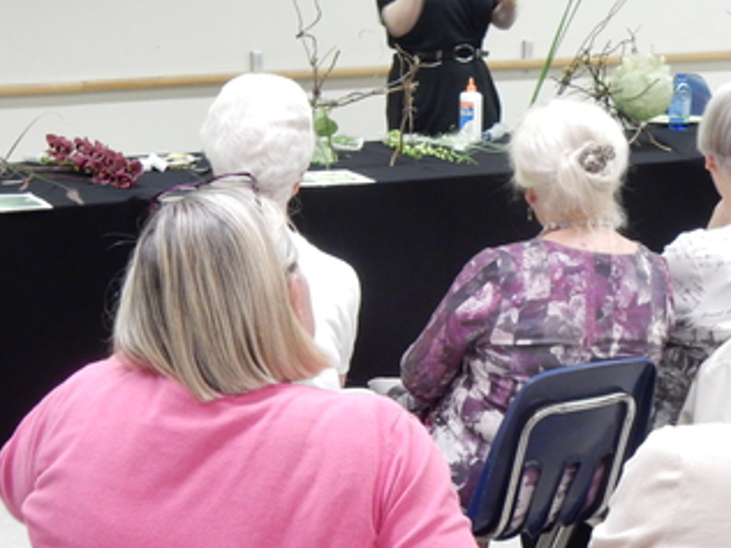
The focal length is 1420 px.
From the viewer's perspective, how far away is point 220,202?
1.51 meters

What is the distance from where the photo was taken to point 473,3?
4.60 meters

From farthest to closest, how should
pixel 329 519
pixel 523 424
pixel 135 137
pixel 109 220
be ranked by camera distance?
pixel 135 137
pixel 109 220
pixel 523 424
pixel 329 519

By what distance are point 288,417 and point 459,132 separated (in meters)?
3.13

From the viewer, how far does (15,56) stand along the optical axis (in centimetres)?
539

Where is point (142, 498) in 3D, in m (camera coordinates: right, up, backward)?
(-0.22, -0.22, -1.40)

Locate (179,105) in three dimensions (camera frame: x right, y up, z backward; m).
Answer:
(-0.75, 0.68, -5.75)

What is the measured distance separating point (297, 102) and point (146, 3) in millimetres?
2863

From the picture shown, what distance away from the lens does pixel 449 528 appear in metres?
1.41

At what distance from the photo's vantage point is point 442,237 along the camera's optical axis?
154 inches

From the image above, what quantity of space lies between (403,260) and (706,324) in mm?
1286

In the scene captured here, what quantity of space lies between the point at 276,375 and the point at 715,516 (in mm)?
477

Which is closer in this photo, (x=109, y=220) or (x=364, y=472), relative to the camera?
(x=364, y=472)

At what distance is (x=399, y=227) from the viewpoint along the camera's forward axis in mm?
3850

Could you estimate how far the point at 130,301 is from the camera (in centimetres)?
151

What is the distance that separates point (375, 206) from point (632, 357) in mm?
1416

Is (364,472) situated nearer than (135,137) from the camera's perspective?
Yes

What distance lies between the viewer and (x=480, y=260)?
8.36 feet

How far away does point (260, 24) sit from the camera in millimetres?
5796

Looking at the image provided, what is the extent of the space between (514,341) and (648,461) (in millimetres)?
1013

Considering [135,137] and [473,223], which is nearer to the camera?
[473,223]

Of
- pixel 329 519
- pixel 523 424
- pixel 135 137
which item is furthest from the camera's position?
pixel 135 137

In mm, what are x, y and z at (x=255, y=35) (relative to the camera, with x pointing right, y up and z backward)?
(-449, 975, -5800)
